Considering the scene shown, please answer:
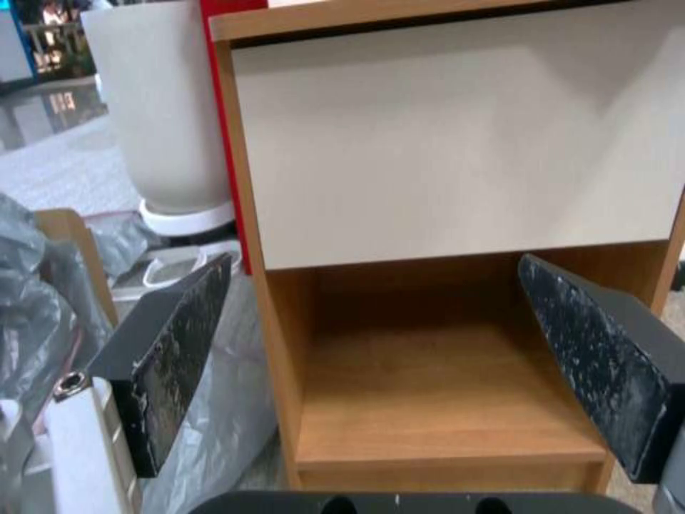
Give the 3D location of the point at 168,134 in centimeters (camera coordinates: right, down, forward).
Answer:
(-42.1, -22.2, 84.1)

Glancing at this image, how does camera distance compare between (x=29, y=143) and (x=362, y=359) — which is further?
(x=29, y=143)

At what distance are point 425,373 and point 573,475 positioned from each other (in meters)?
0.198

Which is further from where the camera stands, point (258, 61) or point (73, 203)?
point (73, 203)

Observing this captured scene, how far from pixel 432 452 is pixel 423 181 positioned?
0.852 feet

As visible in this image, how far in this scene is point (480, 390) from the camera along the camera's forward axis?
0.476 m

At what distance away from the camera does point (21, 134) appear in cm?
259.8

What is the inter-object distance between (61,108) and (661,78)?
4.439 m

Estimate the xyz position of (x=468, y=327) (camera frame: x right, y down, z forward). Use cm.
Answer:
(20.7, 8.7, 57.2)

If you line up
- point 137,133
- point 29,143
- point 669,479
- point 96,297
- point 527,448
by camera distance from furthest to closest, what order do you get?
point 29,143 > point 137,133 > point 96,297 > point 527,448 > point 669,479

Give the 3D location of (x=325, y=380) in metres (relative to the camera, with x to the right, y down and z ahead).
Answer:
(-0.026, 0.137, 0.511)

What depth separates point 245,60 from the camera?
258mm

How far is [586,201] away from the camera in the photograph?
291 millimetres

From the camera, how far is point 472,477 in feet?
1.407

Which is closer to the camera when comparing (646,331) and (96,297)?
(646,331)

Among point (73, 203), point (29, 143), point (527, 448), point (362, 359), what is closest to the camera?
point (527, 448)

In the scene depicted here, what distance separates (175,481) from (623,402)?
427 millimetres

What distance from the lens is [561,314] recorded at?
0.336 feet

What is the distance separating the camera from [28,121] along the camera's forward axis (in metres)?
2.980

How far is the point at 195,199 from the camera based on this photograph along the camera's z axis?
92.4 cm

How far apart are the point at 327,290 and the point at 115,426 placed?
0.595 meters

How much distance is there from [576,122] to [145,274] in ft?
3.067

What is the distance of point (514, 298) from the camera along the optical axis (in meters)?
0.615
